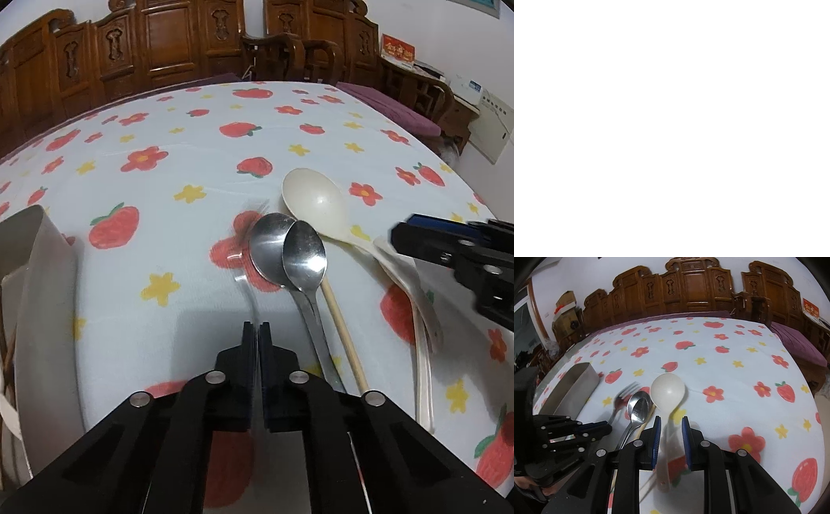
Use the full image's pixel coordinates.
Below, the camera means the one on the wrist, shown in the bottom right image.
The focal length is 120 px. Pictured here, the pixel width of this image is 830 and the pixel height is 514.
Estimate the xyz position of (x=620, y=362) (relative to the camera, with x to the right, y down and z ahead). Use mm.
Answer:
(-144, -79, 316)

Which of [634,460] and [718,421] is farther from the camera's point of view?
[718,421]

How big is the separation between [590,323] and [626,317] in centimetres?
79.0

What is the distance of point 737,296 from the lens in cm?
52.5

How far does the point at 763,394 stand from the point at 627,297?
1.540 m

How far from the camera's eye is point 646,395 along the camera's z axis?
0.617 ft

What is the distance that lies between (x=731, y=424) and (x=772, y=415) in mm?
75

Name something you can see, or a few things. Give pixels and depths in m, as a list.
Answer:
- big white spoon [668, 389]: 0.192 m

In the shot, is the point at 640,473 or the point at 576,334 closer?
the point at 640,473

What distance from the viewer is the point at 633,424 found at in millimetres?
171

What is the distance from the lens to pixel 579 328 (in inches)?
53.05

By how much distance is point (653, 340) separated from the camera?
1.207 feet

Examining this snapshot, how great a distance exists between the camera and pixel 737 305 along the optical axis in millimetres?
591

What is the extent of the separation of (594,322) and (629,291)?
0.802m

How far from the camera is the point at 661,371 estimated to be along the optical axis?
0.817 ft

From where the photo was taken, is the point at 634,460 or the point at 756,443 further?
the point at 756,443

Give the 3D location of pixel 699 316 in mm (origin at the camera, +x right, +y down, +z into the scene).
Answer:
(224, -587, 821)

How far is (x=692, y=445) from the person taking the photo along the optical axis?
0.259 feet
